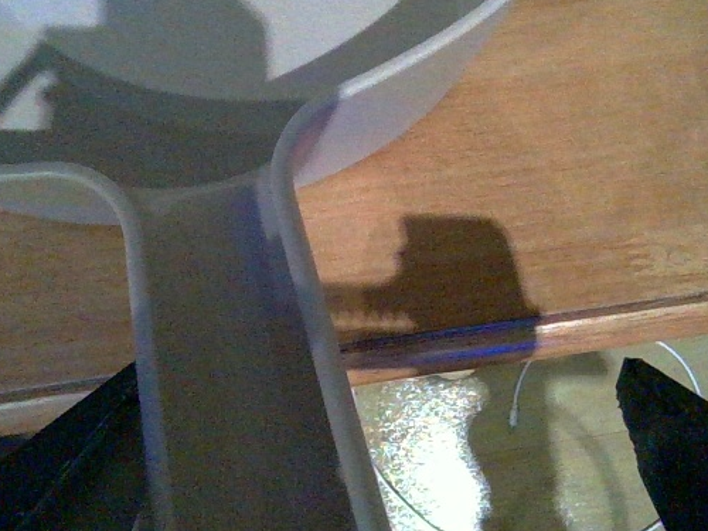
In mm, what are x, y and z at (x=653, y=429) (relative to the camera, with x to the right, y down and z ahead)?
(50, 27, 95)

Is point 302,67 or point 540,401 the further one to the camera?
point 540,401

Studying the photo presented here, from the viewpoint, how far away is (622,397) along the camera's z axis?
10.2 centimetres

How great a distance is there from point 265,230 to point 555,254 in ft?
0.33

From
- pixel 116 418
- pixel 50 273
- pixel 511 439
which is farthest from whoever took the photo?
pixel 511 439

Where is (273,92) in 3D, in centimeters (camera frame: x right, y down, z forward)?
(-2.5, -5.4, 17.4)

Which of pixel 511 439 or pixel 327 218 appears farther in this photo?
pixel 511 439

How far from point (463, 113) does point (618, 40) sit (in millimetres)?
57

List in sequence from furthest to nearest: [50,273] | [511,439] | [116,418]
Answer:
[511,439] > [50,273] > [116,418]

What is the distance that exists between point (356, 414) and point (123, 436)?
33 millimetres

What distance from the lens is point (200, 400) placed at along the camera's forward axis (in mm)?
86

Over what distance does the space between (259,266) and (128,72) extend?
115 millimetres

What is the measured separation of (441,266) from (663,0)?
11.7 cm

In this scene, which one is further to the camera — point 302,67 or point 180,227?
point 302,67

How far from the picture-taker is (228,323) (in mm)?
92

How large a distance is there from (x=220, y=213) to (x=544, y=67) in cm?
12.7

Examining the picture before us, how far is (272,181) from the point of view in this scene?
9.1 centimetres

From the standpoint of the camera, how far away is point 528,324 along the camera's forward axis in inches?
6.36

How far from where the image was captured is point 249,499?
0.08 m

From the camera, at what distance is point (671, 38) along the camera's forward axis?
0.18 m

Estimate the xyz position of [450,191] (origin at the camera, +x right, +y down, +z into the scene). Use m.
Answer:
(0.029, -0.022, 0.169)

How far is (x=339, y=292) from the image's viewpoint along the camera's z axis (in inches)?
6.36

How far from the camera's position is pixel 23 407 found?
0.15 m
